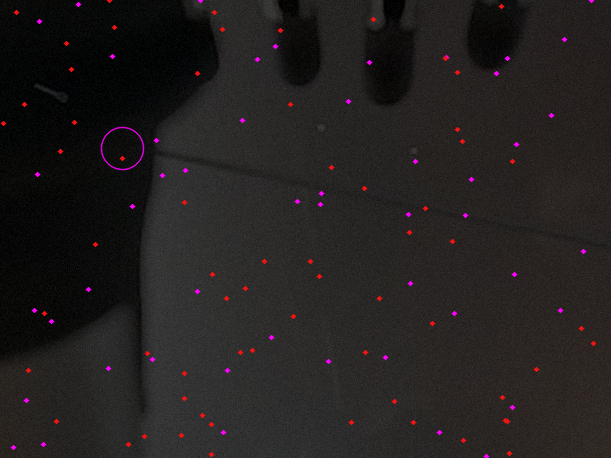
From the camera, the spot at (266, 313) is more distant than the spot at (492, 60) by 41.7 cm.
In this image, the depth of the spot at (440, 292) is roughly 57.9 cm.
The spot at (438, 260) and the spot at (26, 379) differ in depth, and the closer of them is the spot at (26, 379).
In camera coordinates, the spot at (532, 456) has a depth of 49.5 cm.
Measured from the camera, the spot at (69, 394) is 6.7 cm away.
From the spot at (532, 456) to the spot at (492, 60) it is 39.4 cm.
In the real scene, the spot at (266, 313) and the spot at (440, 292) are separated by 15.4 cm, point to point.
